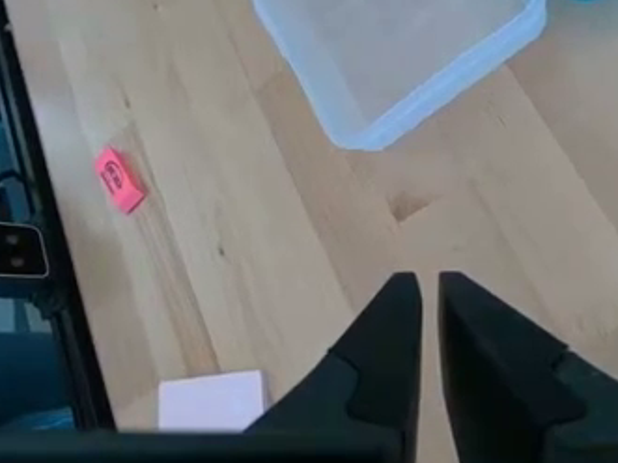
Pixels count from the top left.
### What's the camera's distance to point [84, 17]? Report lengths in cm. Just the number.
49.3

### Point [170, 241] vs point [303, 266]: is the first one nearer the camera?
No.

### distance camera point [127, 320]
Report lengths in cm. Just the number.
42.3

### Checking: how far is point [482, 66] from my camera right now? Report lengths in cm. Just the number.
31.2

### Based on this photo, what's the distance between point [303, 266] and point [607, 333]? Report lengths in cm. Just the number.
16.8

